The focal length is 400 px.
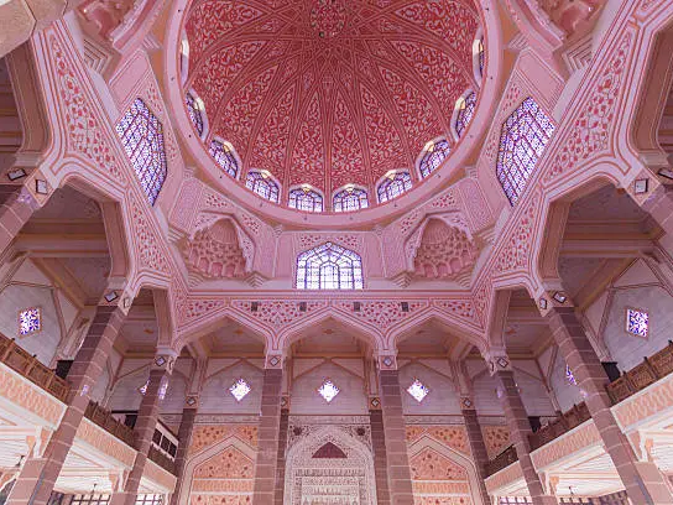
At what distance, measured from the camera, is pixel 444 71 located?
1537 centimetres

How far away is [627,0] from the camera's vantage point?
6986 mm

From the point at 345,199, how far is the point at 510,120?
760 centimetres

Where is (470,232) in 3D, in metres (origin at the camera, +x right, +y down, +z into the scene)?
(4.21, -0.64, 12.66)

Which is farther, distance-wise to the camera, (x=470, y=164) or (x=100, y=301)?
(x=470, y=164)

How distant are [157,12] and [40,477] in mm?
9696

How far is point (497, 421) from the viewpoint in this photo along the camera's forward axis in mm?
14741

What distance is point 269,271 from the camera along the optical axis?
45.2ft

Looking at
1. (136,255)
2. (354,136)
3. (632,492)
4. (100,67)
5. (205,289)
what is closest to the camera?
(632,492)

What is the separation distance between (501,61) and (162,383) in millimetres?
12976

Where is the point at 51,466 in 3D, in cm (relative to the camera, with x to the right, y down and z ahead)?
(-496, 371, 696)

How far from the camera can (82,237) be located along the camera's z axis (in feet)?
35.4

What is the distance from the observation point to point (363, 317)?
1281 cm

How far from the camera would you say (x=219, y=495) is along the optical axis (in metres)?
13.1

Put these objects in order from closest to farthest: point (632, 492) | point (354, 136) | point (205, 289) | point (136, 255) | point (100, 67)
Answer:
point (632, 492)
point (100, 67)
point (136, 255)
point (205, 289)
point (354, 136)

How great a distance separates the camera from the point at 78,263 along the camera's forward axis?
11.9 meters

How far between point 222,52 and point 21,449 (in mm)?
13813

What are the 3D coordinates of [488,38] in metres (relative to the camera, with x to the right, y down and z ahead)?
(4.21, -5.94, 11.22)

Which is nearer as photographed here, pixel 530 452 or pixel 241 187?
pixel 530 452

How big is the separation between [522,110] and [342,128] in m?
8.84

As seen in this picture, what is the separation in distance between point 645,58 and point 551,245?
13.8 feet

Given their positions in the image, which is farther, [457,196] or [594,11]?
[457,196]

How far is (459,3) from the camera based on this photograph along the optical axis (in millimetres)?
13551
